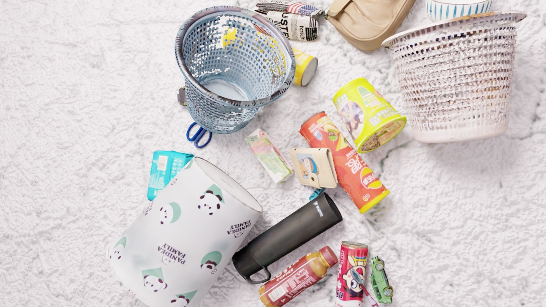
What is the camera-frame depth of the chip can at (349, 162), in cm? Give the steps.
Edge pixels: (311, 116), (376, 204)
True span parallel to the image plane ≈ 22.1 cm
Apparent span = √((376 − 311)² + (204 − 116)²) = 109 px
Focal length ≈ 390 px
Distance = focal length × true span / apparent span = 390 × 22.1 / 109 = 79.1 cm
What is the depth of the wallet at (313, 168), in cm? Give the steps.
Edge pixels: (290, 149), (335, 187)
True span parallel to the image plane ≈ 12.0 cm
Apparent span = √((335 − 290)² + (187 − 149)²) = 59 px
Distance = focal length × true span / apparent span = 390 × 12.0 / 59 = 79.3 cm
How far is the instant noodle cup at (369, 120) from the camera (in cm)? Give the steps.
Edge pixels: (353, 79), (385, 143)
True span parallel to the image plane ≈ 14.1 cm
Apparent span = √((385 − 353)² + (143 − 79)²) = 72 px
Distance = focal length × true span / apparent span = 390 × 14.1 / 72 = 76.4 cm
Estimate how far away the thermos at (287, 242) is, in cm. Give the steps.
Edge pixels: (240, 275), (333, 202)
True span parallel to the image plane ≈ 24.7 cm
Apparent span = √((333 − 240)² + (275 − 202)²) = 118 px
Distance = focal length × true span / apparent span = 390 × 24.7 / 118 = 81.6 cm
